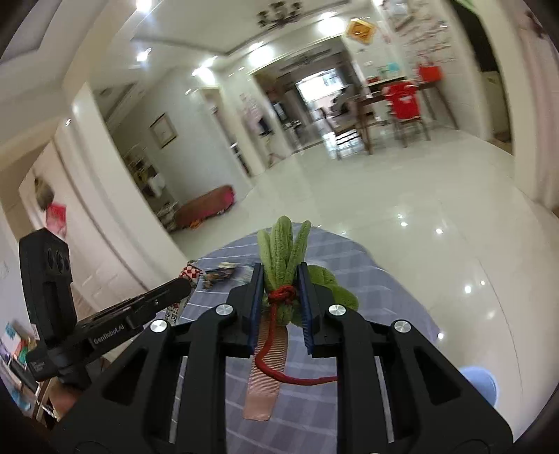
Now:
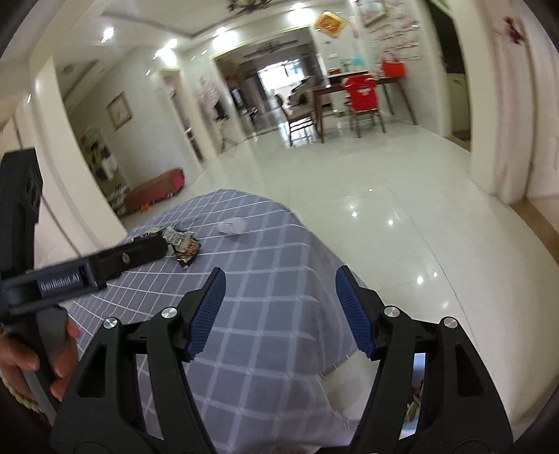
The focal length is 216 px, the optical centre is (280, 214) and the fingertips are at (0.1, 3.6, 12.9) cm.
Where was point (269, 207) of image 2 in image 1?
[344, 247]
